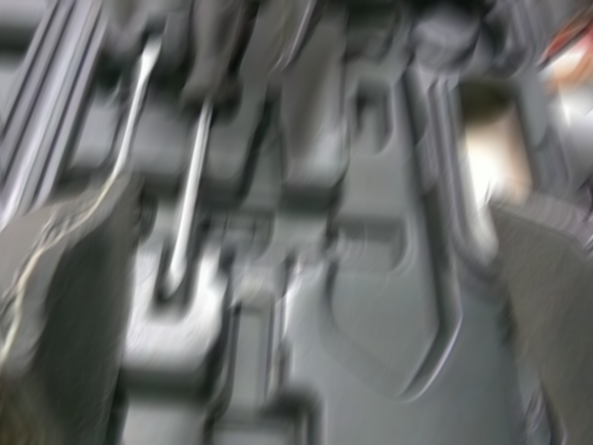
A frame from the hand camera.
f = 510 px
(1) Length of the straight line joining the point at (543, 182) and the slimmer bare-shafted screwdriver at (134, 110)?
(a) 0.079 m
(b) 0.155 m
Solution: b
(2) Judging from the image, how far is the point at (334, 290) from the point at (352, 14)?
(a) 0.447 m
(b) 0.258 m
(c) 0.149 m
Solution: c
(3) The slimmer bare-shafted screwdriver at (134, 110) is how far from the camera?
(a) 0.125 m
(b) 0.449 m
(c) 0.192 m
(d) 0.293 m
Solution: c
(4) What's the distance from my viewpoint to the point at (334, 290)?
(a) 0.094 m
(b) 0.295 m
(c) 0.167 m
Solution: c
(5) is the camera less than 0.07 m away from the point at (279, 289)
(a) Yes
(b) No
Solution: b
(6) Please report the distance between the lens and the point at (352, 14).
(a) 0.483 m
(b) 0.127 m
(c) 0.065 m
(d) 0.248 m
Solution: d
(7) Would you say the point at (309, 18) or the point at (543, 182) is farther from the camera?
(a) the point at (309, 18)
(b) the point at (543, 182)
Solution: b
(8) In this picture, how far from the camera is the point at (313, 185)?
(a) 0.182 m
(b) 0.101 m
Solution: a
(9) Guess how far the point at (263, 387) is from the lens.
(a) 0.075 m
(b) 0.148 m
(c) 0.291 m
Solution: b
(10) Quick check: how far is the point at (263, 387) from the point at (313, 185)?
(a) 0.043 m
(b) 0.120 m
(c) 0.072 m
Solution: c
